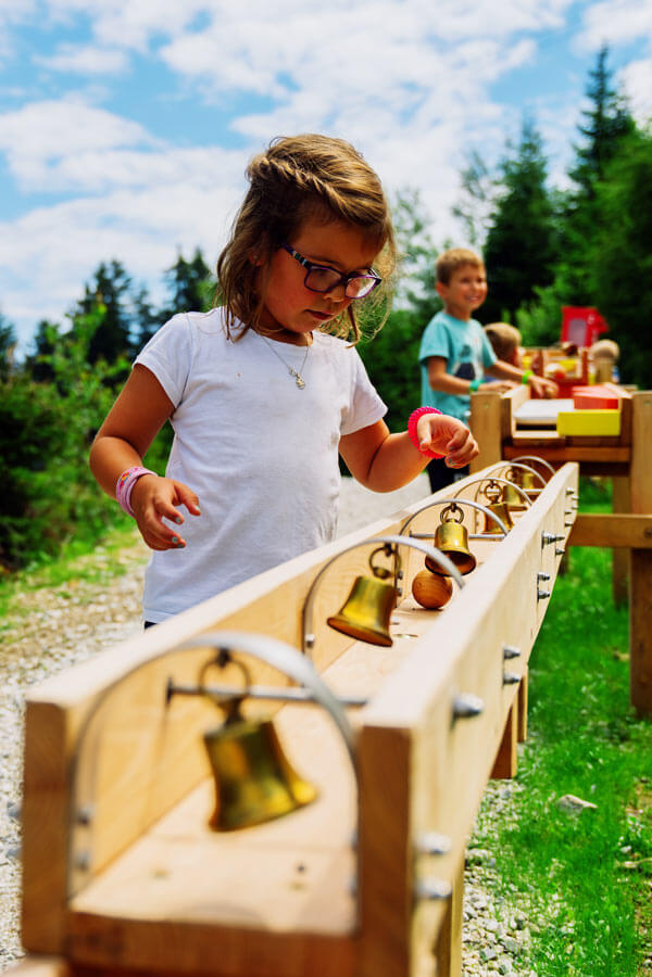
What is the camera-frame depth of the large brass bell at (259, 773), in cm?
100.4
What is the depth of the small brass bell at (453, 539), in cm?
209.2
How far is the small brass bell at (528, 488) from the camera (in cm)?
374.0
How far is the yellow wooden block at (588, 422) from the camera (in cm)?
425.4
